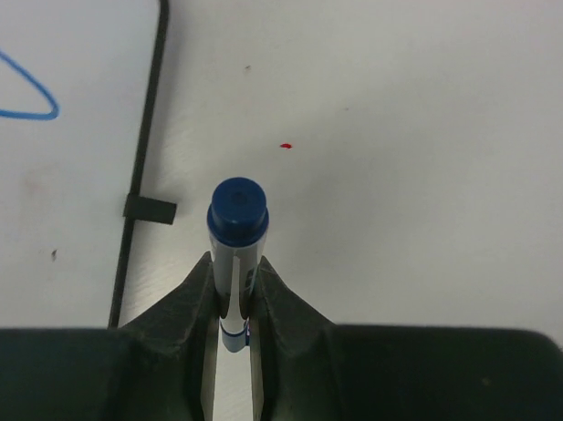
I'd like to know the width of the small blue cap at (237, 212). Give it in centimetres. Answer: 1.2
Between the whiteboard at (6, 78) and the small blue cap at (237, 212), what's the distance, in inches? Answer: 5.7
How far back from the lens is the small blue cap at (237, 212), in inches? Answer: 3.2
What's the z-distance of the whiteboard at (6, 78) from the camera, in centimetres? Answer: 16.8
